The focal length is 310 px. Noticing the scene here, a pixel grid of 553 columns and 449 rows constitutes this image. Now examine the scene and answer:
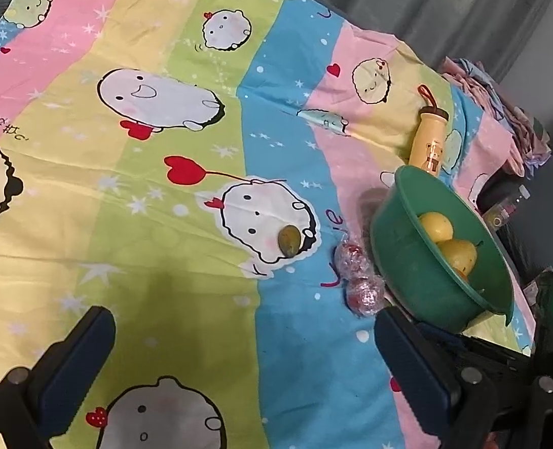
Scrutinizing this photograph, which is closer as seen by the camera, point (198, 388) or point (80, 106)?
point (198, 388)

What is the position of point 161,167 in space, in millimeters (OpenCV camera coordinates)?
(-104, -52, 265)

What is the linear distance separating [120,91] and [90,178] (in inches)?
6.34

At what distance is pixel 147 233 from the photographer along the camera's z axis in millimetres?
213

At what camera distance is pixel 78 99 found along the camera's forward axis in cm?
27.0

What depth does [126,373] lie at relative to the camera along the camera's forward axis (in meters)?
0.145

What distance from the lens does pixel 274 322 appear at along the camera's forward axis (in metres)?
0.216

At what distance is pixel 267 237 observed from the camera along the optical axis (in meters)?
0.269

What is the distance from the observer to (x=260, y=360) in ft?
0.625

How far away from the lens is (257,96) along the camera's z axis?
0.485 meters

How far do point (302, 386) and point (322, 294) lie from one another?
3.33 inches

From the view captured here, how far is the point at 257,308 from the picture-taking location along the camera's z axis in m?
0.216

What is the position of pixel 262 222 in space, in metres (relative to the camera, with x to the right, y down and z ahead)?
(-0.013, -0.002, 0.279)

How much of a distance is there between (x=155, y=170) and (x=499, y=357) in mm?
359

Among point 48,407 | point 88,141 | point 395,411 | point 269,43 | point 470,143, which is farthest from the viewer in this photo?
point 470,143

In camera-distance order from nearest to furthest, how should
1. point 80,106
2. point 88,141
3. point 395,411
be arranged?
point 395,411 < point 88,141 < point 80,106

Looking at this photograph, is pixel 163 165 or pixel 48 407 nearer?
pixel 48 407

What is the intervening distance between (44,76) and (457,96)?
828 mm

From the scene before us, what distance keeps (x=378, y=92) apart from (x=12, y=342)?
61.8 cm

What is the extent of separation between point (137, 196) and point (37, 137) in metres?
0.119

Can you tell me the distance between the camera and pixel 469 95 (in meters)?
0.674

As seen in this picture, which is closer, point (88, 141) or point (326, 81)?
point (88, 141)

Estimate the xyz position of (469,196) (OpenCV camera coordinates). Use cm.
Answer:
(54.0, -7.5, 74.5)
